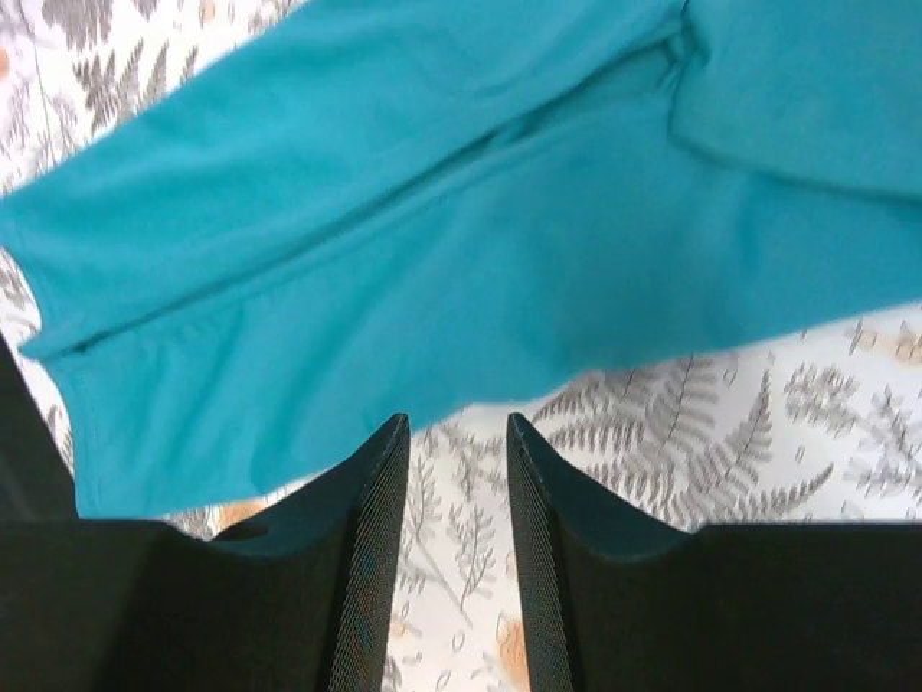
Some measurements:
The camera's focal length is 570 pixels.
1. Facing the same way as the lens, would the floral cloth @ column 798, row 428 be off to your right or left?
Right
2. Imagine arms parked at each side of the frame. Which arm, right or left, would need to stretch less to reach the floral cloth @ column 798, row 428?
Right
